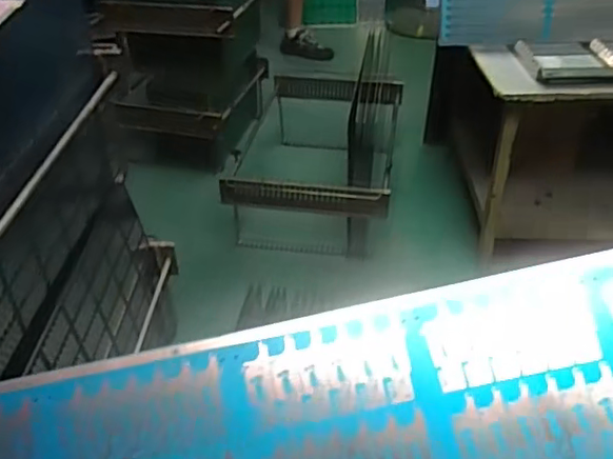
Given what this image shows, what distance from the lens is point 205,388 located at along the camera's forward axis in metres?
0.303

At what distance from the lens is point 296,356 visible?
12.06 inches

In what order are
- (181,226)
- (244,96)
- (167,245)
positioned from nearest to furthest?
(167,245), (181,226), (244,96)

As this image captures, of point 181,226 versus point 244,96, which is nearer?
point 181,226

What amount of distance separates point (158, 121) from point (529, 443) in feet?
5.790

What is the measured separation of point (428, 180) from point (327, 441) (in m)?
1.658

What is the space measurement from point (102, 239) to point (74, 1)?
15.40 inches

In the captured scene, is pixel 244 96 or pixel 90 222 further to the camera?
pixel 244 96

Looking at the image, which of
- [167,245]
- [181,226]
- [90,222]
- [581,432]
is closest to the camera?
[581,432]

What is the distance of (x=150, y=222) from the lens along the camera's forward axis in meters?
1.616

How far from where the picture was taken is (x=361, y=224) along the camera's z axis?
5.048ft

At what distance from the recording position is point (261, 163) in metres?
2.041

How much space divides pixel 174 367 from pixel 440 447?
0.131 meters

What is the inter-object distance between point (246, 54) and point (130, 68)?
429 mm

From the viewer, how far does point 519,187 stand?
4.479ft

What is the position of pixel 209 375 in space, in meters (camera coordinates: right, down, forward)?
(-0.047, 0.070, 0.304)

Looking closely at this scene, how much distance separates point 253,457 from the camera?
0.292 meters

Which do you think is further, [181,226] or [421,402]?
[181,226]

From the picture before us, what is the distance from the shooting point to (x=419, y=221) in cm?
190.2

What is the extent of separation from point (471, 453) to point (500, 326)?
2.38 inches

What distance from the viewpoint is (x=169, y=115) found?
1.892m

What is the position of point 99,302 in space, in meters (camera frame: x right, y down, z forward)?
(-0.347, 0.123, 1.065)

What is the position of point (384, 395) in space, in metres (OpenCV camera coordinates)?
(0.037, 0.078, 0.297)
